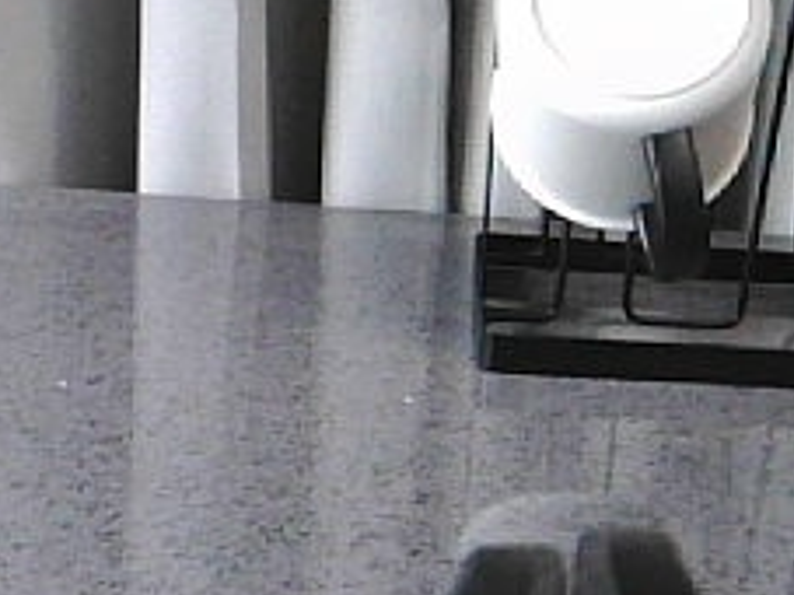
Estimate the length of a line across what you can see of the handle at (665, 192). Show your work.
Real size ≈ 4.4 cm
Edge pixels: (652, 139), (686, 274)
Size in pixels = √((686 − 652)² + (274 − 139)²) = 139 px
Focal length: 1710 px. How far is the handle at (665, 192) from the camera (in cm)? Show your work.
Depth = focal length × real size / size in pixels = 1710 × 4.4 / 139 = 54.1 cm
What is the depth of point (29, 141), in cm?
77.0
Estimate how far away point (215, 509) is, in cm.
46.4
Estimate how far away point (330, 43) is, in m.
0.77
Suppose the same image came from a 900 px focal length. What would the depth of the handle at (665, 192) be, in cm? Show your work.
Depth = focal length × real size / size in pixels = 900 × 4.4 / 139 = 28.5 cm
